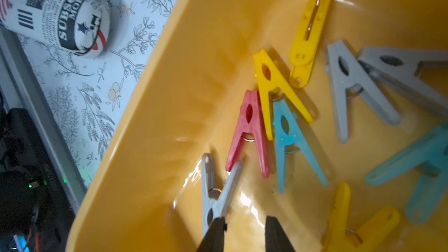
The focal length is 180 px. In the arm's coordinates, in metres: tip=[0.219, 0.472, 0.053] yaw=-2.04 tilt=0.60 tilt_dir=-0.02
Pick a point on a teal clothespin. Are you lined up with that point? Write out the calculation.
Teal clothespin: pixel (441, 151)
Going straight down, the gripper lands at: (258, 205)
Offset right in the picture ≈ 0.098 m
Offset up in the picture ≈ 0.039 m
Picture right, in the arm's axes = (cos(yaw), sin(yaw)) = (cos(-2.04), sin(-2.04)) = (-0.452, -0.892)
Picture up, in the arm's axes = (-sin(yaw), cos(yaw)) = (0.892, -0.452)
Move = offset right × picture right + offset up × picture up = 0.098 × (-0.452, -0.892) + 0.039 × (0.892, -0.452) = (-0.010, -0.105) m
Target = tip + move = (0.219, 0.472) + (-0.010, -0.105) = (0.209, 0.367) m
Length of the move = √((-0.010)² + (-0.105)²) = 0.105 m
Lined up (within 0.02 m)? 0.105 ≥ 0.02, so no
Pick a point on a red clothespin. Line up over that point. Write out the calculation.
Red clothespin: pixel (249, 124)
Going straight down, the gripper lands at: (258, 205)
Offset right in the picture ≈ -0.003 m
Offset up in the picture ≈ 0.053 m
Picture right, in the arm's axes = (cos(yaw), sin(yaw)) = (cos(-2.04), sin(-2.04)) = (-0.452, -0.892)
Picture up, in the arm's axes = (-sin(yaw), cos(yaw)) = (0.892, -0.452)
Move = offset right × picture right + offset up × picture up = -0.003 × (-0.452, -0.892) + 0.053 × (0.892, -0.452) = (0.049, -0.021) m
Target = tip + move = (0.219, 0.472) + (0.049, -0.021) = (0.268, 0.451) m
Length of the move = √(0.049² + (-0.021)²) = 0.053 m
Lined up already (within 0.02 m)? 0.053 ≥ 0.02, so no
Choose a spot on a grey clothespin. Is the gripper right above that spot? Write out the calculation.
Grey clothespin: pixel (348, 76)
Going straight down, the gripper lands at: (258, 205)
Offset right in the picture ≈ 0.056 m
Offset up in the picture ≈ 0.079 m
Picture right, in the arm's axes = (cos(yaw), sin(yaw)) = (cos(-2.04), sin(-2.04)) = (-0.452, -0.892)
Picture up, in the arm's axes = (-sin(yaw), cos(yaw)) = (0.892, -0.452)
Move = offset right × picture right + offset up × picture up = 0.056 × (-0.452, -0.892) + 0.079 × (0.892, -0.452) = (0.045, -0.086) m
Target = tip + move = (0.219, 0.472) + (0.045, -0.086) = (0.264, 0.386) m
Length of the move = √(0.045² + (-0.086)²) = 0.097 m
Lined up (within 0.02 m)? 0.097 ≥ 0.02, so no
